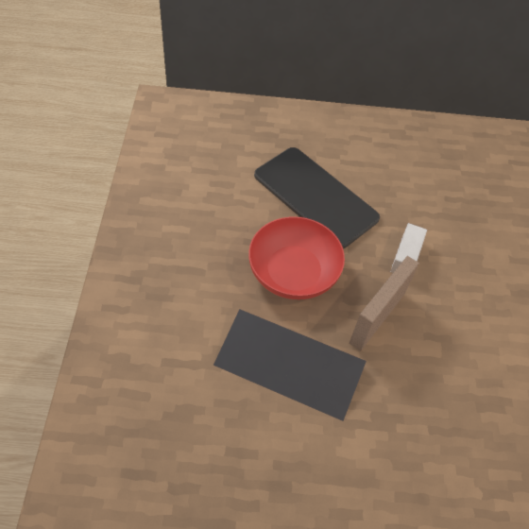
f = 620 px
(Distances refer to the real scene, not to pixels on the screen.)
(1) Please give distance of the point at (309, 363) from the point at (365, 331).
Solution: About 0.065m.
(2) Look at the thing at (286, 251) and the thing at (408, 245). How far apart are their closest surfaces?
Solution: About 0.057m.
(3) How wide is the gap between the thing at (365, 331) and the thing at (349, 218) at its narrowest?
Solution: About 0.071m.
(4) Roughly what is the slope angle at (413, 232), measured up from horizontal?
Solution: About 0 deg.
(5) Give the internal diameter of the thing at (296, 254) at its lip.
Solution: About 0.102m.
